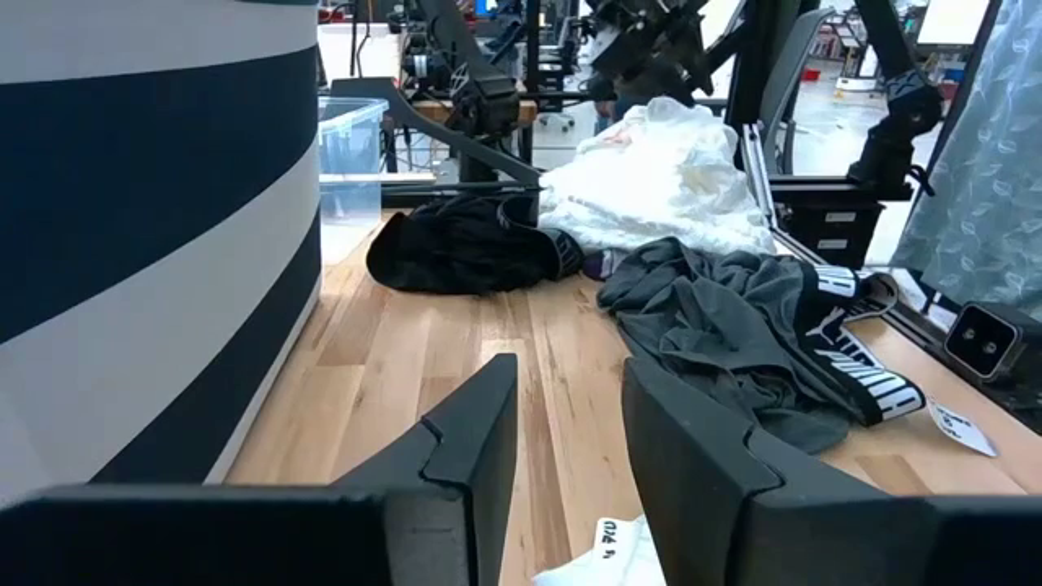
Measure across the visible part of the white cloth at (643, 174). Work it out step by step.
True size ≈ 23.8 cm
Edges: (546, 173), (745, 176)
Apparent size = sqrt((745 - 546)^2 + (176 - 173)^2) = 199 px
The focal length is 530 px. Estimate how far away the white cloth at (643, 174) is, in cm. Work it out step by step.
Depth = focal length * true size / apparent size = 530 * 23.8 / 199 = 63.4 cm
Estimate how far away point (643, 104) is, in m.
0.662
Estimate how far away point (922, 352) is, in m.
0.442
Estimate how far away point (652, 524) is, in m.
0.088
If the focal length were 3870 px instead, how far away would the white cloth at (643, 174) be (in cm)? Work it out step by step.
Depth = focal length * true size / apparent size = 3870 * 23.8 / 199 = 462.8 cm
